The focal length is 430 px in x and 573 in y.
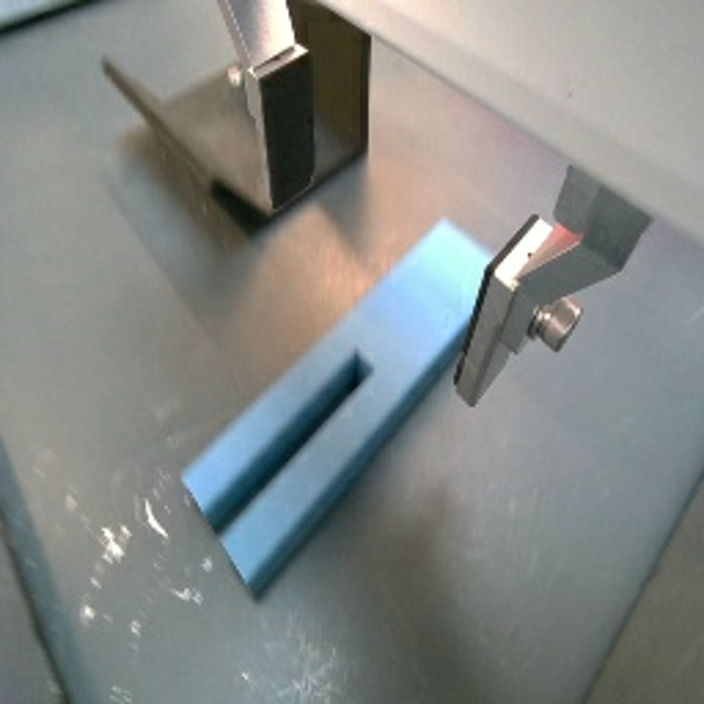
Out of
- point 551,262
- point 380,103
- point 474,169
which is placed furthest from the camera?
point 380,103

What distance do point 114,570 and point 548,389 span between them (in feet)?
0.595

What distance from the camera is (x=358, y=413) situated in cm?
16.5

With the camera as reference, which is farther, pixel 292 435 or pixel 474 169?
pixel 474 169

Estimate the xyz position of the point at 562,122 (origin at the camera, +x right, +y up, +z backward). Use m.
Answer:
(0.032, 0.026, -0.063)

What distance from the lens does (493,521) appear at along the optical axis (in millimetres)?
160

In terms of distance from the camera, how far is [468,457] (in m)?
0.173

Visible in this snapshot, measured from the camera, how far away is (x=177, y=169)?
10.41 inches

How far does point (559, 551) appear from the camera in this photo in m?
0.155

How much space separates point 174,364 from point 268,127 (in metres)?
0.093

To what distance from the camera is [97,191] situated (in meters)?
0.254

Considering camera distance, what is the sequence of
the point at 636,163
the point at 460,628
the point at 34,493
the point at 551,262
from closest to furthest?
1. the point at 636,163
2. the point at 551,262
3. the point at 460,628
4. the point at 34,493

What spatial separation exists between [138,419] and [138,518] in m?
0.034

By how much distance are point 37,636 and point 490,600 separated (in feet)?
0.483

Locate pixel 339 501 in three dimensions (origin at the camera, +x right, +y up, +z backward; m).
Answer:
(-0.002, -0.042, -0.164)

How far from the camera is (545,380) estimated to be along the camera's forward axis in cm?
18.9

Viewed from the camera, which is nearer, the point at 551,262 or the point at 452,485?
the point at 551,262

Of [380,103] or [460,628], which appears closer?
[460,628]

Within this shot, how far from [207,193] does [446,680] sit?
220mm

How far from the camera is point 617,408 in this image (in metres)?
0.182

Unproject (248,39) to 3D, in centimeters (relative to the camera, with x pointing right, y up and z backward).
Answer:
(-3.1, 7.6, -13.8)

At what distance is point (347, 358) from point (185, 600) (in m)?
0.089

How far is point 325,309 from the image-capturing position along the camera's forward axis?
21.0 cm
